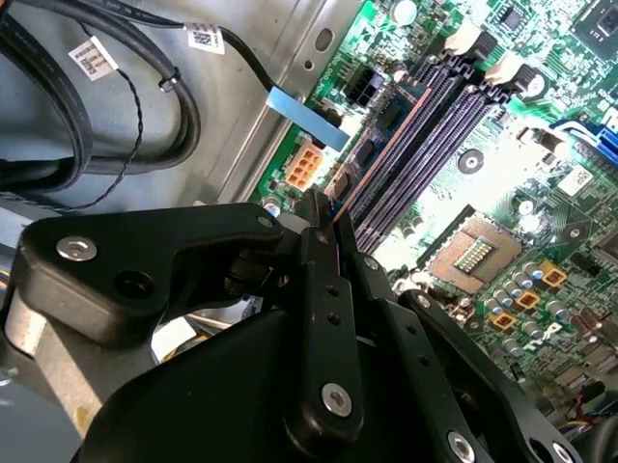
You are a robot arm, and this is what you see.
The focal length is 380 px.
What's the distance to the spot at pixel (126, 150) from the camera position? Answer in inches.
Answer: 7.2 inches
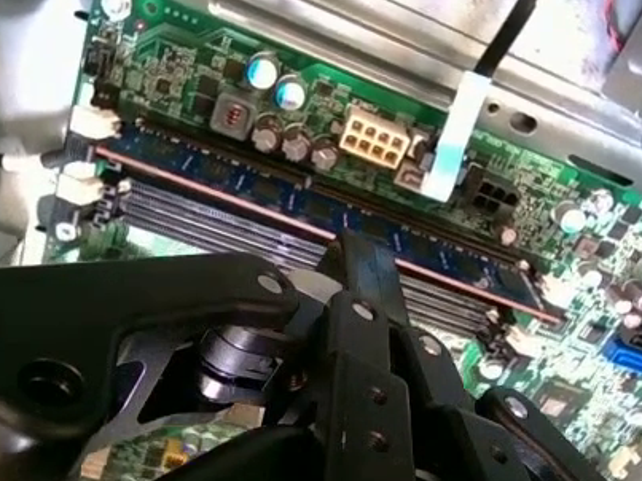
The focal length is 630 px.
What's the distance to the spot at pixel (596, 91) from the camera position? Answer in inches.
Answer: 8.1 inches
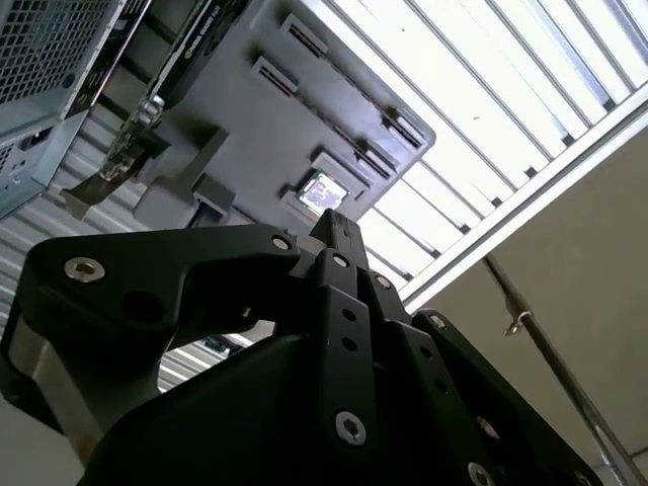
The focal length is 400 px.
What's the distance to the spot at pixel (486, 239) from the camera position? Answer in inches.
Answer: 16.1 inches
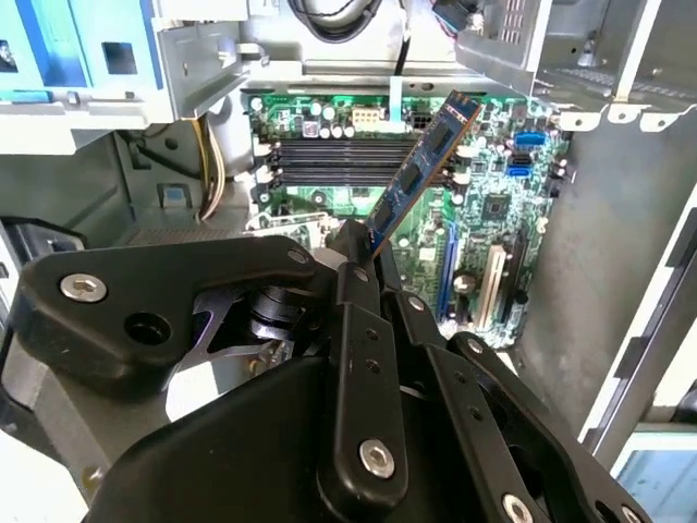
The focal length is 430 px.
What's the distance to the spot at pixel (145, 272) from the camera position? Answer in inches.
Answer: 3.1 inches
